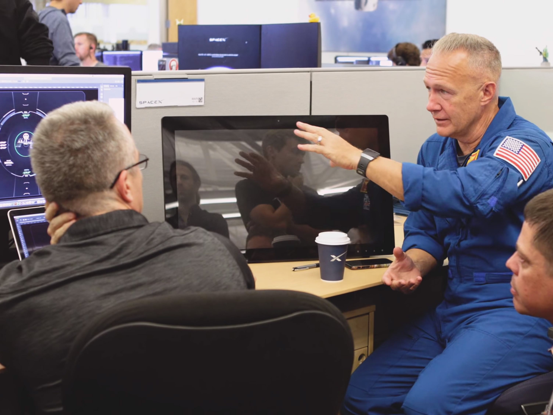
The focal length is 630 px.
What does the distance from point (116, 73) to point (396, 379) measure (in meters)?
1.08

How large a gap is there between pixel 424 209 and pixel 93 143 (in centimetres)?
81

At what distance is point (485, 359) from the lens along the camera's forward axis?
143cm

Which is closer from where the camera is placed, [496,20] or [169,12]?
[496,20]

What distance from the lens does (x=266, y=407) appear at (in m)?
0.87

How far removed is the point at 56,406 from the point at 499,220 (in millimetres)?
1097

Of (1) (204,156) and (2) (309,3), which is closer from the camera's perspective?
(1) (204,156)

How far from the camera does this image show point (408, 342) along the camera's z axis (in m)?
1.71

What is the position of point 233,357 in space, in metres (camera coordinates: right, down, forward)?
(-0.05, 0.19, 0.80)

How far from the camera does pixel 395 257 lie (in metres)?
1.56

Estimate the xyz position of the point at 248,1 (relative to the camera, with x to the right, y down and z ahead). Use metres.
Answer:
(-0.35, -2.63, 8.12)

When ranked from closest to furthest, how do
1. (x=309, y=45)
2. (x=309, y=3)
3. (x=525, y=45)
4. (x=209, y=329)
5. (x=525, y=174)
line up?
(x=209, y=329) < (x=525, y=174) < (x=309, y=45) < (x=525, y=45) < (x=309, y=3)

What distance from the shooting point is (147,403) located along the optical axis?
0.83m

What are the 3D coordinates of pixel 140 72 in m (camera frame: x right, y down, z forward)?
(-0.39, -0.39, 1.87)

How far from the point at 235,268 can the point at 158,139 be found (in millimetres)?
970

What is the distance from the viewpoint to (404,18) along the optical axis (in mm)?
7035

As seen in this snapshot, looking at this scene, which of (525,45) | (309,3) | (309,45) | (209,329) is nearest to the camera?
(209,329)

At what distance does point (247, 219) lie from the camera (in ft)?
5.62

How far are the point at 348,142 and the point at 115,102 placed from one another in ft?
2.07

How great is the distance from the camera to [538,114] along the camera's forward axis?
2725 millimetres

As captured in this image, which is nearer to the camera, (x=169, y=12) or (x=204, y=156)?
(x=204, y=156)

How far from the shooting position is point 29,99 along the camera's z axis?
160cm

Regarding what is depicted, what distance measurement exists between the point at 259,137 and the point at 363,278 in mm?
465
